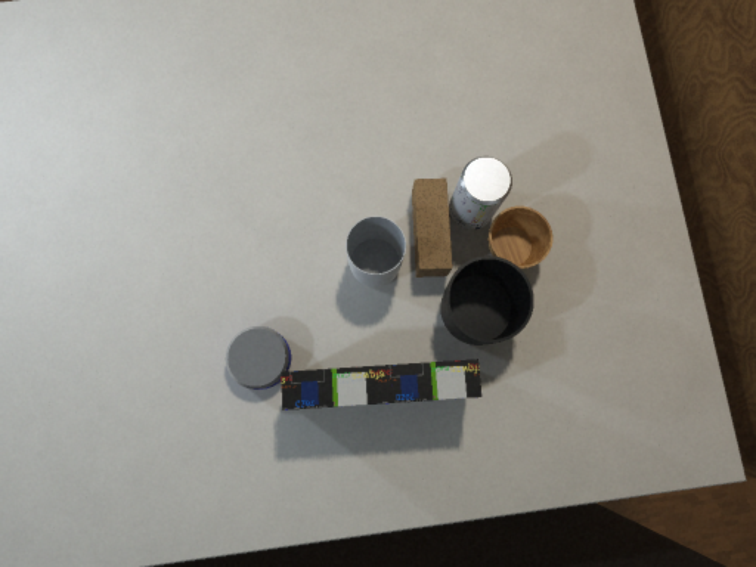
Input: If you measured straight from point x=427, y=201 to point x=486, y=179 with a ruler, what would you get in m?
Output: 0.095 metres
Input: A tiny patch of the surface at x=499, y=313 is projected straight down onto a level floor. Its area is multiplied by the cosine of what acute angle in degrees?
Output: 0°
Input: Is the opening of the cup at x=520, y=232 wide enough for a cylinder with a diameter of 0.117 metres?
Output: no
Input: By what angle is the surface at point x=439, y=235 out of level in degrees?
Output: 0°
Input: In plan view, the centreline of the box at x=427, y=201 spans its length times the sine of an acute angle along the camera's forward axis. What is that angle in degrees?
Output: 88°
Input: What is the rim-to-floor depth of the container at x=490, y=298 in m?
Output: 0.090 metres
